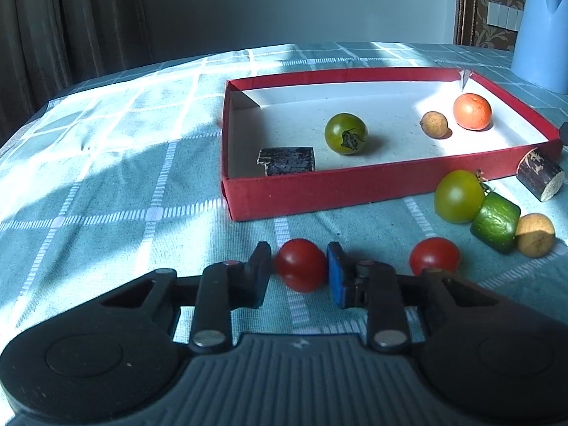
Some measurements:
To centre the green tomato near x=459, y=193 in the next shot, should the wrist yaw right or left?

right

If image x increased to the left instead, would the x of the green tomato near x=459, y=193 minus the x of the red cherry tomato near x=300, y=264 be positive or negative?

negative

